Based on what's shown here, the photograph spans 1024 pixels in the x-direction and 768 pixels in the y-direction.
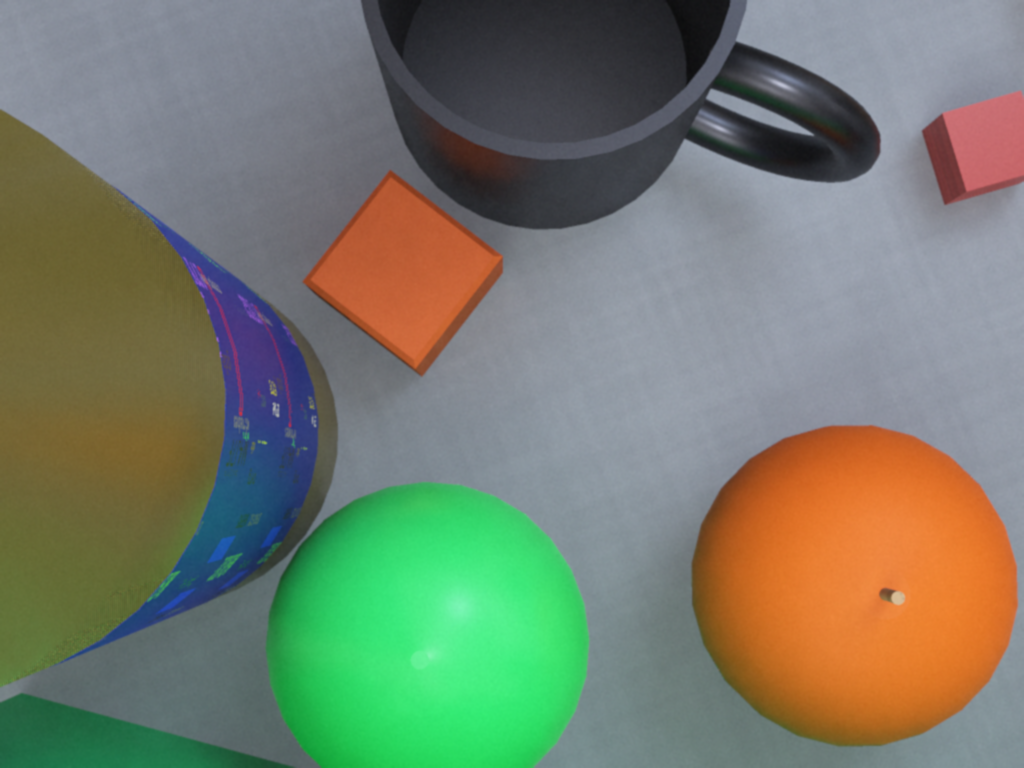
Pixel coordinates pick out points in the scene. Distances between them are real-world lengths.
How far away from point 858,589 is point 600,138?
0.325 feet

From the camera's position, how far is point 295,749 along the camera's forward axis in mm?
370

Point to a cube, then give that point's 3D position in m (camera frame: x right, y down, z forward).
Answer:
(405, 273), at (-0.023, -0.023, 0.346)

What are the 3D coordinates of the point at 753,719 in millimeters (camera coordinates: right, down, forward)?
(55, 76, 371)

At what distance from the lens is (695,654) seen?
372 mm

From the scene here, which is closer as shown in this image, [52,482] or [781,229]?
[52,482]

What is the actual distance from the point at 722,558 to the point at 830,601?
0.99 inches

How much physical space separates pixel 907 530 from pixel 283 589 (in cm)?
12.3

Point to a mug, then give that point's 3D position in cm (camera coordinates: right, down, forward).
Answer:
(596, 94), at (1.9, -6.7, 37.5)

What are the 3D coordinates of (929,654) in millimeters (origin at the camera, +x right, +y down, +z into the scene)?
(80, 52, 313)

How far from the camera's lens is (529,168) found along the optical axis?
0.998 ft

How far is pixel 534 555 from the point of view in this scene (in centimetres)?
32.3

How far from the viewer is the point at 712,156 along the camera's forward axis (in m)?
0.378

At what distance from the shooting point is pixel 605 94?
375 millimetres

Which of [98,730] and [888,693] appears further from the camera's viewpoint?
[98,730]

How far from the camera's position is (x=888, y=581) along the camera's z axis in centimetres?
31.1

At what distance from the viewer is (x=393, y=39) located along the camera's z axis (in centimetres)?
34.7

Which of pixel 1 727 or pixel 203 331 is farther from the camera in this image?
pixel 1 727

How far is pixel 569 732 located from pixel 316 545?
0.274 feet
